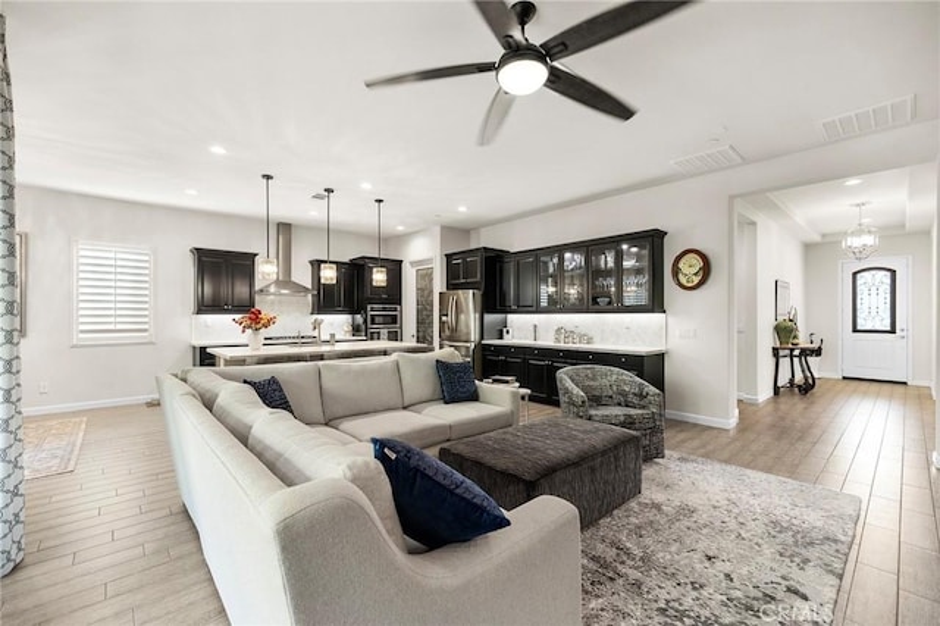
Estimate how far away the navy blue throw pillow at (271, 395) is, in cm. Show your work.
Endpoints: (243, 380), (293, 414)
Physical size: about 45.5 cm
Size in pixels = sqrt((293 - 243)^2 + (414 - 380)^2) = 60 px
Focal length: about 420 px
Depth = focal length * physical size / size in pixels = 420 * 45.5 / 60 = 318.5 cm
